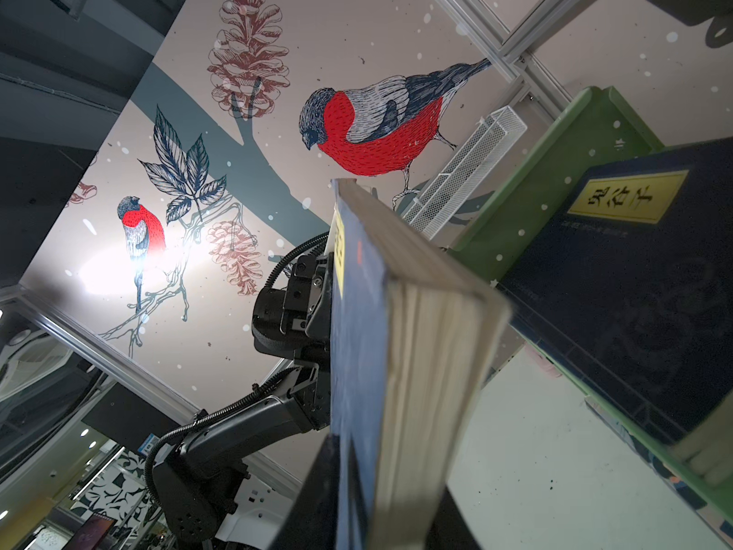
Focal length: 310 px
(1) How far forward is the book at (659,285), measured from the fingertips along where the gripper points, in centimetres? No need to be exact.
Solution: 7 centimetres.
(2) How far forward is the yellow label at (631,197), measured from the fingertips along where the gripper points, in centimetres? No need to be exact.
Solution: 14 centimetres.
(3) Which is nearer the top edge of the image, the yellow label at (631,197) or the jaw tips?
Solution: The yellow label at (631,197).
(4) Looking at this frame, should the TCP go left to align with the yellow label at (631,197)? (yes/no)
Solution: No.
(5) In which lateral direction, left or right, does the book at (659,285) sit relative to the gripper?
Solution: Right.
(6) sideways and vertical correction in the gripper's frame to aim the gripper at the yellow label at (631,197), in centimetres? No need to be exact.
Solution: Right by 17 centimetres; up by 4 centimetres.
